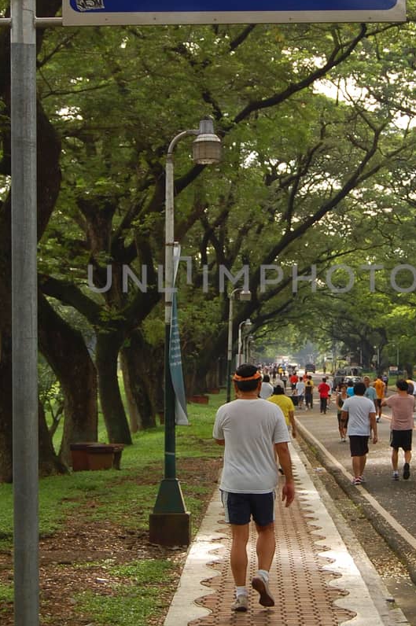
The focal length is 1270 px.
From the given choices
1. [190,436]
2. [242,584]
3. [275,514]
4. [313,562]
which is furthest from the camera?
[190,436]

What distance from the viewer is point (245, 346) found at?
70942 mm

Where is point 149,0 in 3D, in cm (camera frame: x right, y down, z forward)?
(-25, -137, 553)

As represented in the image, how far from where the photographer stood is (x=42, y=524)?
14357mm

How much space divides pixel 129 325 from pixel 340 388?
34608 mm

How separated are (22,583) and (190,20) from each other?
8.17 ft

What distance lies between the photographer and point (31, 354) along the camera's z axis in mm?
4851

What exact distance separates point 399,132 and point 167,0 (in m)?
43.5

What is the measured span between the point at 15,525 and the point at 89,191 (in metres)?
20.3

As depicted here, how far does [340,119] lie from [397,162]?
8.42 m

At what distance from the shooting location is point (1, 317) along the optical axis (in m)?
17.7

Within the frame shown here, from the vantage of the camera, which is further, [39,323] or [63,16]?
[39,323]

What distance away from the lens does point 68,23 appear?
545cm

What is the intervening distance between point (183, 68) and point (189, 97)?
0.64m

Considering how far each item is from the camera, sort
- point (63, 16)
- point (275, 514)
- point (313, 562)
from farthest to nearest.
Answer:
point (275, 514) → point (313, 562) → point (63, 16)

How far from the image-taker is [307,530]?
14.9 m

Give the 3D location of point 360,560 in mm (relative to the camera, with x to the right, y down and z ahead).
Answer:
(1533, 2482, 12751)

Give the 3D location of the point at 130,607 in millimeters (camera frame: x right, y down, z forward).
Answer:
(-583, 2236, 9742)

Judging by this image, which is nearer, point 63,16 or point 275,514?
point 63,16

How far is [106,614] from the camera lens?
9475 millimetres

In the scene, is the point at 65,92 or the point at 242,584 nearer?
the point at 242,584

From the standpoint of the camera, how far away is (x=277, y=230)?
155 ft

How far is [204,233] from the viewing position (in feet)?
139
